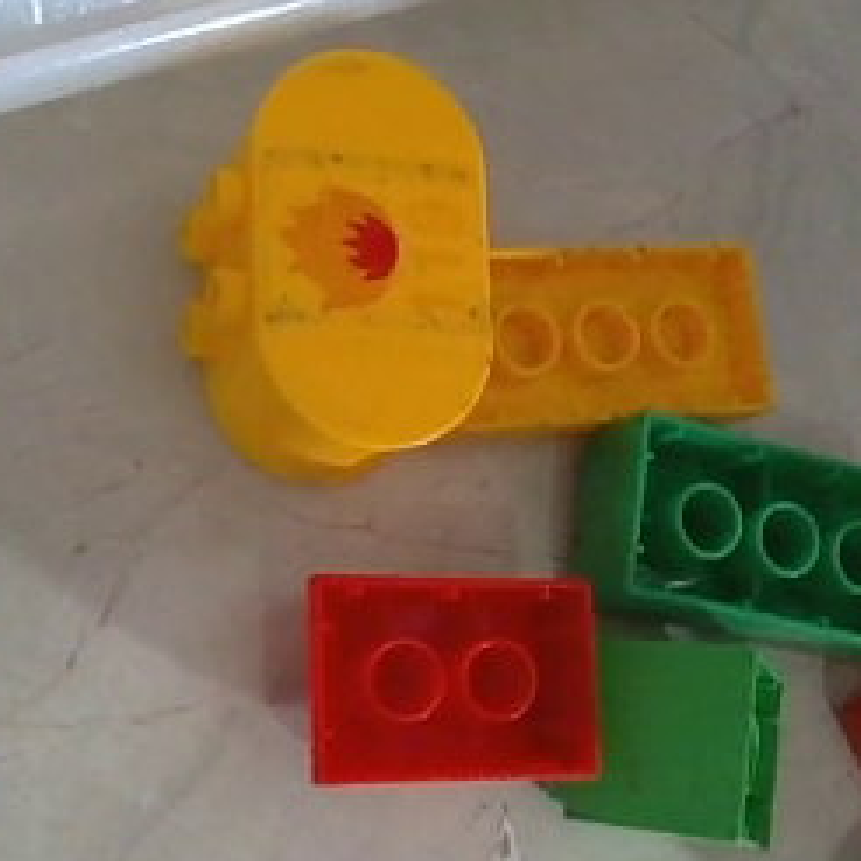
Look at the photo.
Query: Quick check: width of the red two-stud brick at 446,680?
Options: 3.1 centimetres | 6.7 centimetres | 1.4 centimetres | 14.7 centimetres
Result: 3.1 centimetres
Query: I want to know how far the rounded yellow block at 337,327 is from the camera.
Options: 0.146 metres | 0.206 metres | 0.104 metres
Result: 0.206 metres
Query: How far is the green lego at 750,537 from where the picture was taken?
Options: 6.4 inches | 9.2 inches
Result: 9.2 inches
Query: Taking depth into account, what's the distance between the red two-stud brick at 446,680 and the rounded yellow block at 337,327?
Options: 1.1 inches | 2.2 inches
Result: 2.2 inches
